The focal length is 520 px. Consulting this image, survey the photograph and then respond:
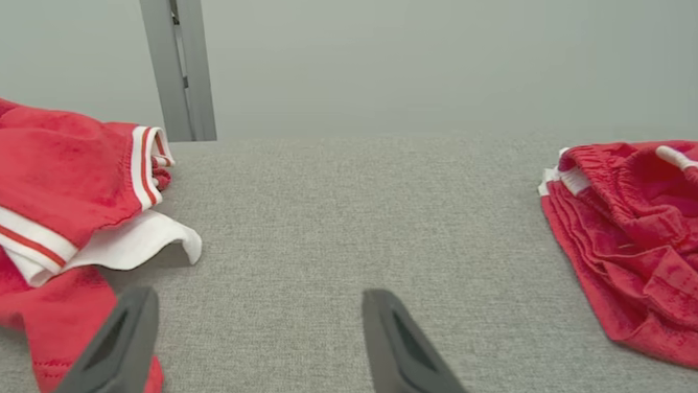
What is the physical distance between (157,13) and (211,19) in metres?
0.07

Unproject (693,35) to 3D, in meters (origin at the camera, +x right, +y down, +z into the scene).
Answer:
(0.419, -0.196, 0.752)

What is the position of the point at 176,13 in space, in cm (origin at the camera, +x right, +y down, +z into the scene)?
(-22.7, -24.2, 67.9)

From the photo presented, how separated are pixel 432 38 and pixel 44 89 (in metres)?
0.53

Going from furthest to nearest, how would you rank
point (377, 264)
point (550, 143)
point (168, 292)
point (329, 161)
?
point (550, 143) → point (329, 161) → point (377, 264) → point (168, 292)

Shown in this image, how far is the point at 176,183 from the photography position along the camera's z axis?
1.170 ft

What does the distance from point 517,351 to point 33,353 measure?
20.3 centimetres

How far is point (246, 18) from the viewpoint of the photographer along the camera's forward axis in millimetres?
681

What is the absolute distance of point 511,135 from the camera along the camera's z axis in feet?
1.51

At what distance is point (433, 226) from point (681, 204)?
4.70 inches

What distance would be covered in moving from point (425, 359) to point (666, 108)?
2.709 ft

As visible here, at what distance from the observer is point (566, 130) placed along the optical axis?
18.70 inches

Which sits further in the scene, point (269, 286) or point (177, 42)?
point (177, 42)

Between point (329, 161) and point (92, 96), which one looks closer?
point (329, 161)

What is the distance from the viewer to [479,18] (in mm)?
714

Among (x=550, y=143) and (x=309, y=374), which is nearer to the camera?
(x=309, y=374)

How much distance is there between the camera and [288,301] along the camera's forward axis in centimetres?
25.1

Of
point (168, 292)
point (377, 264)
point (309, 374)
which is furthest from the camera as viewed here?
point (377, 264)

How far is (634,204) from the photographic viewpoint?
0.979 feet

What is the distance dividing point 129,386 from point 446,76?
71.0cm

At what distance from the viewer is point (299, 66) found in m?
0.72

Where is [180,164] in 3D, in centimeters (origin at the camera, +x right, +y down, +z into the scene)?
(-13.0, -2.6, 39.1)

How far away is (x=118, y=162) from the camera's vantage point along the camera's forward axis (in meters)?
0.28
